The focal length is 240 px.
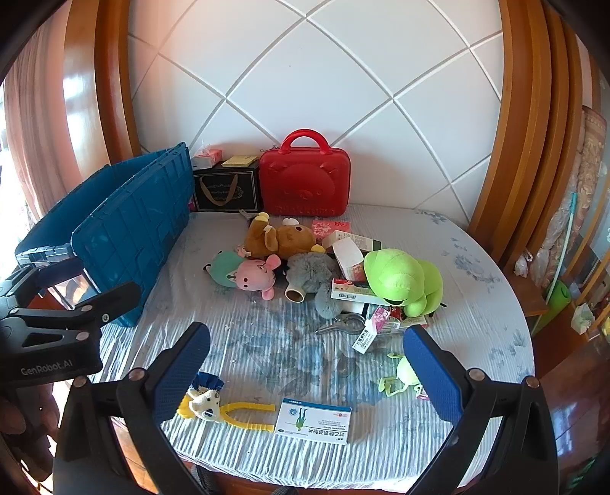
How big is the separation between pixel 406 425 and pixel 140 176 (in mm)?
789

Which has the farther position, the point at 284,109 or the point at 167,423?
the point at 284,109

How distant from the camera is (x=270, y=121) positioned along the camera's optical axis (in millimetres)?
739

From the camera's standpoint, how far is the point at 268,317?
0.512 meters

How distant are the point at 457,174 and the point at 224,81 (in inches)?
38.53

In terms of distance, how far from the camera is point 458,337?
17.45 inches

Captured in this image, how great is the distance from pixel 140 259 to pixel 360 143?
0.786 m

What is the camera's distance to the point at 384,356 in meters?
0.431

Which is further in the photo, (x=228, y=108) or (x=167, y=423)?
(x=228, y=108)

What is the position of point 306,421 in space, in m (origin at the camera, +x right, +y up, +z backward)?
(0.003, -0.276, -0.324)

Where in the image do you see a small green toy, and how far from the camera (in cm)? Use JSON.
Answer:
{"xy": [400, 374], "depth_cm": 37.4}

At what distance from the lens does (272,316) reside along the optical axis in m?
0.515

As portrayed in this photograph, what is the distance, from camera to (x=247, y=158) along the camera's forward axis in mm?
804

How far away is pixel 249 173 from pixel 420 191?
2.210ft

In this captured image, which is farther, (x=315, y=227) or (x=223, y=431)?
(x=315, y=227)

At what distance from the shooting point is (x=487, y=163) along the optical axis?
27.72 inches

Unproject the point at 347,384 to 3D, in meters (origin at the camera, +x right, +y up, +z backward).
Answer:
(0.082, -0.241, -0.392)

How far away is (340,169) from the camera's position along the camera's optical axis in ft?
2.247
